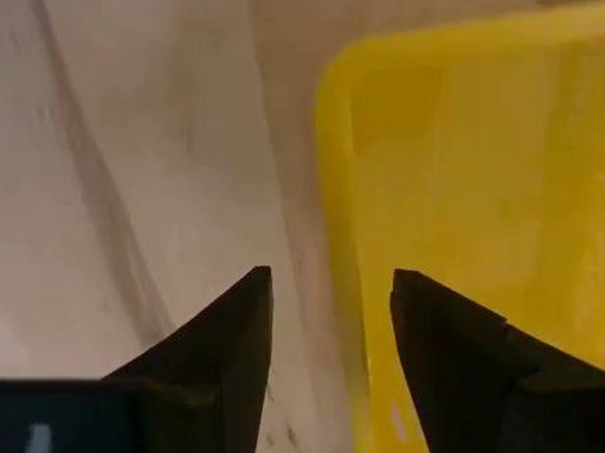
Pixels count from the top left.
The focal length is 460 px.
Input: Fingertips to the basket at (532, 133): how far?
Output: 74 millimeters
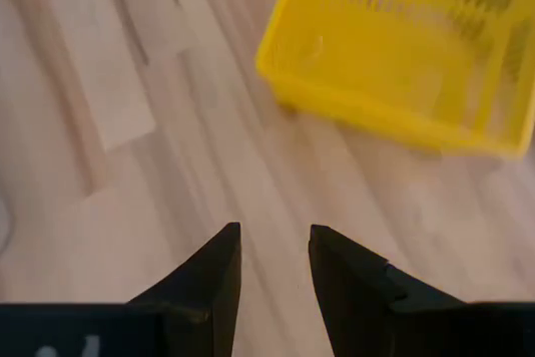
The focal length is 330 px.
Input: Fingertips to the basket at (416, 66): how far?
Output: 200 millimeters
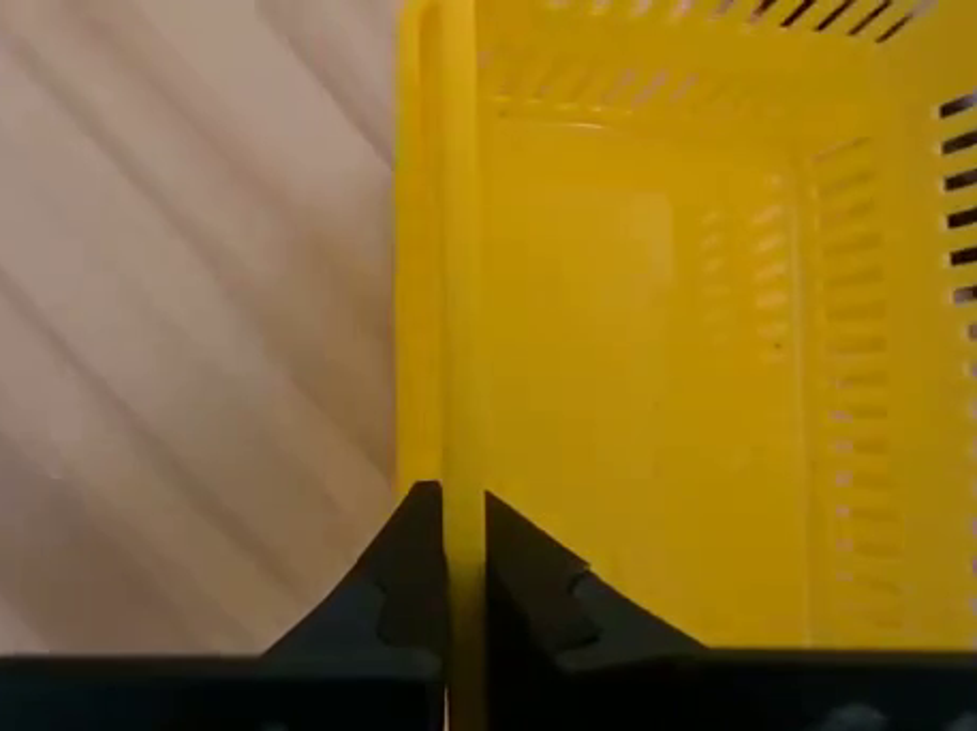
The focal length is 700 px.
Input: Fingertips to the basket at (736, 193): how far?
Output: 129 millimeters
